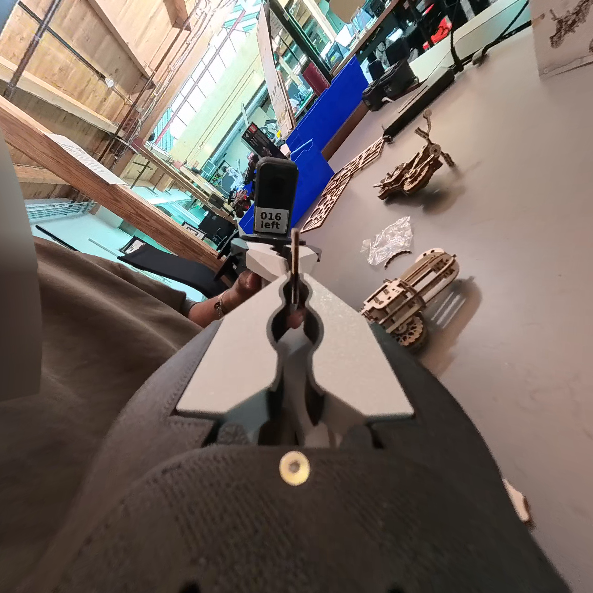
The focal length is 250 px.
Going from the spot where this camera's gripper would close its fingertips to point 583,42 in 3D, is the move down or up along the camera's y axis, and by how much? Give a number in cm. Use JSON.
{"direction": "up", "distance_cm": 21.5}

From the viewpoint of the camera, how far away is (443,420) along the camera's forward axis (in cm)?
6.2

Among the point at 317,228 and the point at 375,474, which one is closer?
the point at 375,474

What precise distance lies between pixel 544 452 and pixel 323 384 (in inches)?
5.15

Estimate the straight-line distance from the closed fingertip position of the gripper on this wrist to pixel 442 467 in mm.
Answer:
116

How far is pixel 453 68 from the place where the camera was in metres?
0.425

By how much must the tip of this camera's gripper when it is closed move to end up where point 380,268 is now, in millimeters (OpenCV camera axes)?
(99, -19, 143)

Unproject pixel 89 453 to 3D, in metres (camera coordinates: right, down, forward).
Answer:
(-0.165, 0.125, 0.198)

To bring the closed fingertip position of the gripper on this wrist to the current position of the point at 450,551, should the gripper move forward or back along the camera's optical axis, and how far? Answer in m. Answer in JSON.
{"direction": "back", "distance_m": 0.113}

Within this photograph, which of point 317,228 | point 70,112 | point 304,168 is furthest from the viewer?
point 70,112

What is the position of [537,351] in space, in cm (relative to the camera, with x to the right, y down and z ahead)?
(13.8, 3.1, 14.3)

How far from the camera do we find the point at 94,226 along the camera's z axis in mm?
4893

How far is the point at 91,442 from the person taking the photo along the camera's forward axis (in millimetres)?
204

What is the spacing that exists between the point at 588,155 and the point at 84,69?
5.577 metres

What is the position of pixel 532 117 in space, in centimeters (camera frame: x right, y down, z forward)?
(23.4, -17.7, 24.7)

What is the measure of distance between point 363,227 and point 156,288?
36.8 centimetres

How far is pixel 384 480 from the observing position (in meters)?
0.048

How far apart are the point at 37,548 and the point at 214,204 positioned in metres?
5.367

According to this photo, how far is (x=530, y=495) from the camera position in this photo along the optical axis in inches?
4.54

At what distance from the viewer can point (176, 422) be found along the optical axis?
0.062 meters

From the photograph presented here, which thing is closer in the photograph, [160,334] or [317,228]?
[160,334]

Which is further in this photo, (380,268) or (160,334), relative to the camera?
(160,334)

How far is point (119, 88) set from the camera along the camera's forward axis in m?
4.285

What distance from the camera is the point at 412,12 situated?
1.672 metres

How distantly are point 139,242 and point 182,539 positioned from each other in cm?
202.8

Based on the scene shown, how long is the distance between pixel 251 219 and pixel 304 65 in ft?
2.490

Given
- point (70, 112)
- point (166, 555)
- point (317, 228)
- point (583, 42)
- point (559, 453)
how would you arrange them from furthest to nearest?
point (70, 112) > point (317, 228) > point (583, 42) > point (559, 453) > point (166, 555)
